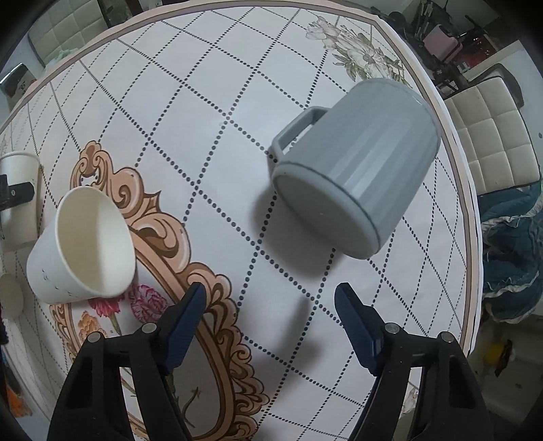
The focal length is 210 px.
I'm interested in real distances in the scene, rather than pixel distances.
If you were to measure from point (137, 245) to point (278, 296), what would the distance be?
116 mm

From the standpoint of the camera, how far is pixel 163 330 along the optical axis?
0.225 ft

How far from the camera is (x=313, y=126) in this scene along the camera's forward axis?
10.6 cm

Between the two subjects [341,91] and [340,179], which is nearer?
[340,179]

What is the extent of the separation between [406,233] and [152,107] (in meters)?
0.266

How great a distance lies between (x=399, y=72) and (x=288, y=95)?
19.8cm

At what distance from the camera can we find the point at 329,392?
0.516 feet

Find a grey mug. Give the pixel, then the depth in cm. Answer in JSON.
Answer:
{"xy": [356, 163], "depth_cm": 8.4}

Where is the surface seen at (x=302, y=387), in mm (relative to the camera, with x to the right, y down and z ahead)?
(30, 147, 153)

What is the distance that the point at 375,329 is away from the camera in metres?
0.067

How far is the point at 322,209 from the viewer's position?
0.341ft

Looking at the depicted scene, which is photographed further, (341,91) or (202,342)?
(341,91)

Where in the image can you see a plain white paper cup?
[85, 244]

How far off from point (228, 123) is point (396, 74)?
0.813 ft

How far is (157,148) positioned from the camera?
0.142 m

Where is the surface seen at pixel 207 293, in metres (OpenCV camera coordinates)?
(-0.046, 0.047, 0.145)

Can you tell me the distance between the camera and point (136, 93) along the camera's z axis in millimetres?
137

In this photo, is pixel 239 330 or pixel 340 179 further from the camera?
pixel 239 330

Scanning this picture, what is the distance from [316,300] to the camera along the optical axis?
0.516 feet
